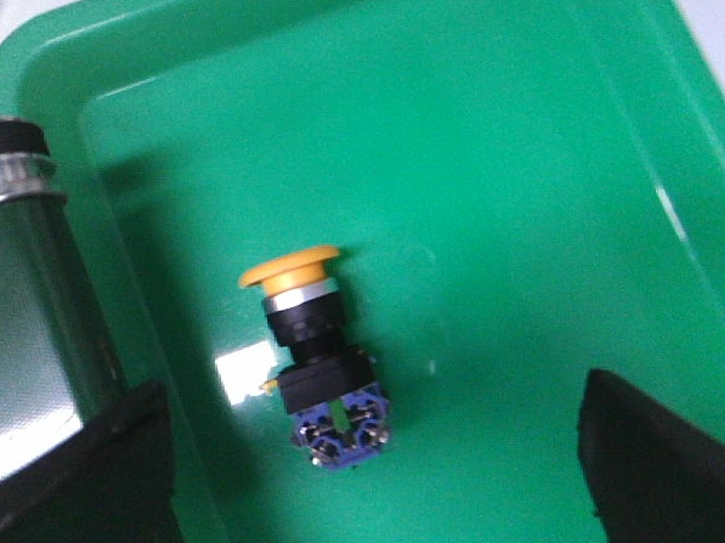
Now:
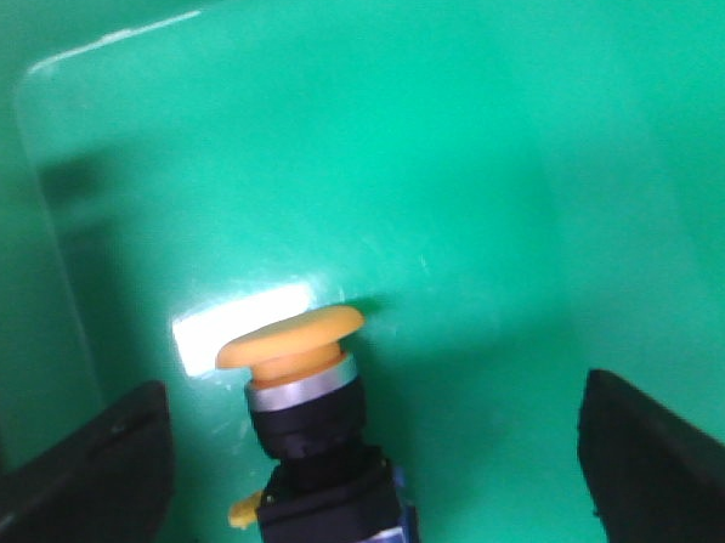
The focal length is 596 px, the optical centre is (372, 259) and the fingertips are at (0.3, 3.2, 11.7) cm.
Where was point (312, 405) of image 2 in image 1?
[307, 305]
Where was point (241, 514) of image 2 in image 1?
[267, 384]
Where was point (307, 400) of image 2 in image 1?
[304, 301]
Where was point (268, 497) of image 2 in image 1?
[283, 372]
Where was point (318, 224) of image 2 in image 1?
[305, 201]
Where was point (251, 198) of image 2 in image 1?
[256, 186]
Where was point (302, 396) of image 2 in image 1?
[300, 299]
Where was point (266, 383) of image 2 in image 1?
[275, 294]
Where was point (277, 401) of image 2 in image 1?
[284, 303]
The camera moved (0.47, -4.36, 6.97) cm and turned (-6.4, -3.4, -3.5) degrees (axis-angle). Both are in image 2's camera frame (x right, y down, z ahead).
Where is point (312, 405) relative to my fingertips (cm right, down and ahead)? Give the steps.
In image 1: (307, 305)
Lens distortion: small
Corrected for the turn = (307, 305) rotated by (6.4, 3.4, 3.5) degrees = (342, 235)
Disparity in y = 235 - 405 = -170 px
Pixels from centre = 235 - 259 = -24 px
Depth = (focal length × move down - pixels from centre × move ahead) / disparity = (596 × (-4.36) - (-24) × 6.97) / (-170) = (-2598.56 - (-167.28)) / (-170) = -2431.28 / (-170) = 14.3 cm
Right of the camera = (x - centre x) × depth / focal length = (312 - 372) × 14.3 / 596 = -1.4 cm
Down from the camera = (y - centre y) × depth / focal length = (405 - 259) × 14.3 / 596 = 3.5 cm
From the fingertips = (right, down, depth) - fingertips = (-1.4, 3.5, 14.3) - (0.3, 3.2, 11.7) = (-1.7, 0.3, 2.6) cm
Between the fingers? no
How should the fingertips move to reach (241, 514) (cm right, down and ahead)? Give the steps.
In image 1: (267, 384)
Lens distortion: small
Corrected for the turn = (267, 384) rotated by (6.4, 3.4, 3.5) degrees = (299, 310)
Disparity in y = 310 - 514 = -204 px
Pixels from centre = 310 - 259 = 51 px
Depth = (focal length × move down - pixels from centre × move ahead) / disparity = (596 × (-4.36) - 51 × 6.97) / (-204) = (-2598.56 - 355.47) / (-204) = -2954.03 / (-204) = 14.5 cm
Right of the camera = (x - centre x) × depth / focal length = (241 - 372) × 14.5 / 596 = -3.2 cm
Down from the camera = (y - centre y) × depth / focal length = (514 - 259) × 14.5 / 596 = 6.2 cm
From the fingertips = (right, down, depth) - fingertips = (-3.2, 6.2, 14.5) - (0.3, 3.2, 11.7) = (-3.5, 3.0, 2.8) cm
Between the fingers? no
